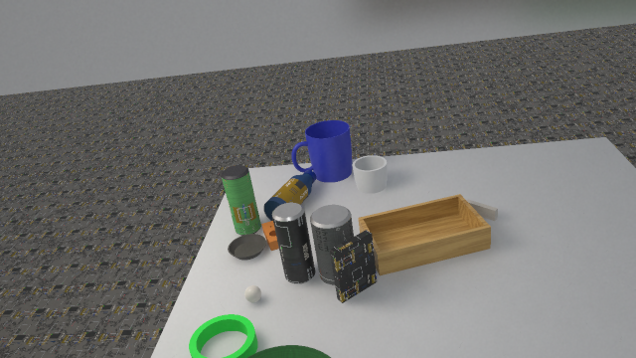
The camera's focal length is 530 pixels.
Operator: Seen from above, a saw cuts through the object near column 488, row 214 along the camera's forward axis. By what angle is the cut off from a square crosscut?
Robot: 44 deg
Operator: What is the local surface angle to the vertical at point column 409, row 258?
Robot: 0 deg
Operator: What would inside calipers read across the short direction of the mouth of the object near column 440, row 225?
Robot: 103 mm
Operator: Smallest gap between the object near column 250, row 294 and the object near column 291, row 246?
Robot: 51 mm
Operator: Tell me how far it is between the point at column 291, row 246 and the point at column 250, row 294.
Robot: 102 mm
